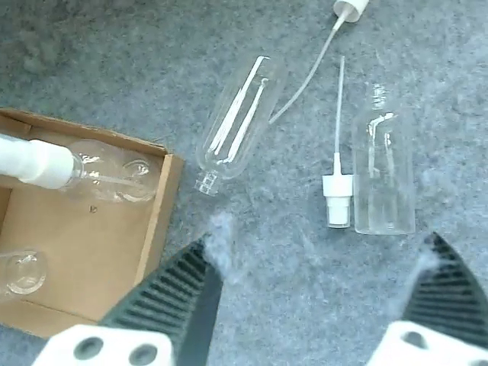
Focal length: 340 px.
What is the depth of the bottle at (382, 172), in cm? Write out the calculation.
Actual span ≈ 12.1 cm
Opposite edges: (379, 83), (385, 234)
Span in pixels = √((385 − 379)² + (234 − 83)²) = 151 px
Distance from the camera = focal length × actual span / span in pixels = 340 × 12.1 / 151 = 27.2 cm
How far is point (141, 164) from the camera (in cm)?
29.0
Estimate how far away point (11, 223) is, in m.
0.299
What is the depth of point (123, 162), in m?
0.292
